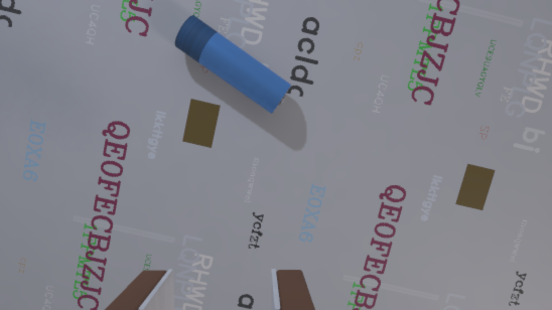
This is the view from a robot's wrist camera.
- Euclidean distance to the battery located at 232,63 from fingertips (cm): 13.2
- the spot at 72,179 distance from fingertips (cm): 15.1
